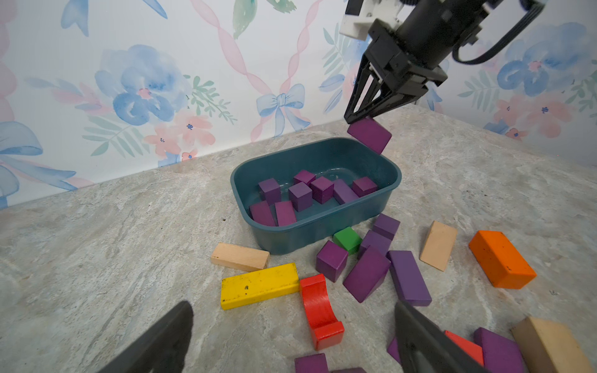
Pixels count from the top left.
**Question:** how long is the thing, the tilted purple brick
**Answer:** around 5.3 centimetres

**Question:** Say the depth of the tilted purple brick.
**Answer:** Depth: 28.6 centimetres.

